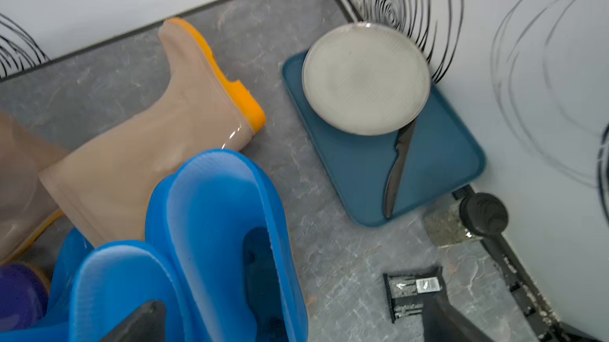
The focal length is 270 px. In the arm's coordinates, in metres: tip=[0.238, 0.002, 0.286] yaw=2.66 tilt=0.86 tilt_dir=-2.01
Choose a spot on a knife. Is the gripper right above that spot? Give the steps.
Knife: pixel (406, 132)
Spot straight below the gripper: (306, 288)
Gap right in the picture ≈ 0.160 m
Gap up in the picture ≈ 0.211 m
Picture right, in the arm's axes = (cos(yaw), sin(yaw)) = (cos(2.66), sin(2.66)) = (-0.886, 0.463)
Picture up, in the arm's axes = (-sin(yaw), cos(yaw)) = (-0.463, -0.886)
Move = gap right * picture right + gap up * picture up = 0.160 * (-0.886, 0.463) + 0.211 * (-0.463, -0.886) = (-0.239, -0.113) m
Goal = tip + move = (0.238, 0.002) + (-0.239, -0.113) = (-0.001, -0.111) m
Length of the move = sqrt((-0.239)^2 + (-0.113)^2) = 0.264 m
Lined up (within 0.02 m)? 0.264 >= 0.02, so no
